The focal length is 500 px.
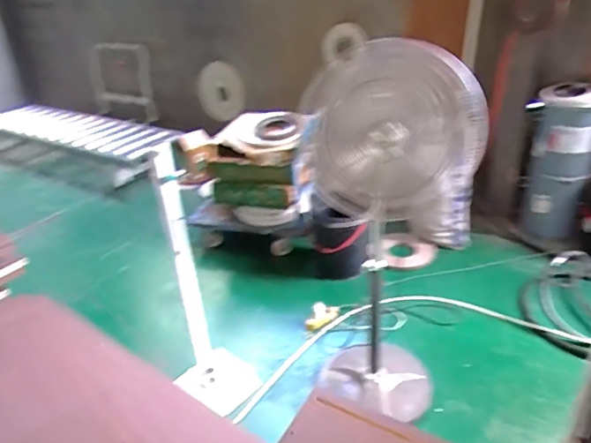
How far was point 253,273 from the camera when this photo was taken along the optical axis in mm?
2704

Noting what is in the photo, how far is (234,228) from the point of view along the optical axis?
2.607 meters

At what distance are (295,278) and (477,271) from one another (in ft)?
3.062

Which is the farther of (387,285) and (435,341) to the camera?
(387,285)

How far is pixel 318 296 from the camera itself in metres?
2.524

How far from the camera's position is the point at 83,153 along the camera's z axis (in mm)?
2737

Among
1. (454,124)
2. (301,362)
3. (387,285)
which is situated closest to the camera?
(454,124)

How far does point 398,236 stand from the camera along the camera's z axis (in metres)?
2.793

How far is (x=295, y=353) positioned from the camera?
6.883 feet

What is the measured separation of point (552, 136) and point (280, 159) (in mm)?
1446

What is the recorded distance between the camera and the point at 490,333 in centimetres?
223.5

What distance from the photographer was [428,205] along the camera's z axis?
2723 millimetres

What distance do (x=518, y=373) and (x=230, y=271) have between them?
147.8 cm

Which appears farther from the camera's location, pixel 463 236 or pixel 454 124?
pixel 463 236

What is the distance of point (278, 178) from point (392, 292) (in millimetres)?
807

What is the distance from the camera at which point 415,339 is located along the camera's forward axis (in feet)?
7.008

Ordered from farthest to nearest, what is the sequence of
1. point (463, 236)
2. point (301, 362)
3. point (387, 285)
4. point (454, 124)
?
point (463, 236) → point (387, 285) → point (301, 362) → point (454, 124)

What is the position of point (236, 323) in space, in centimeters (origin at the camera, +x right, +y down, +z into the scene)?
(-30.3, 52.7, 256.7)

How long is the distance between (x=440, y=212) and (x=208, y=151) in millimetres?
1291

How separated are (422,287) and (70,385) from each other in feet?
6.175

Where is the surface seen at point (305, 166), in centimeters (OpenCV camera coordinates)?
(5.1, -27.9, 251.0)

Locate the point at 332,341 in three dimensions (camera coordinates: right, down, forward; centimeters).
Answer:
(16.7, 53.4, 221.6)
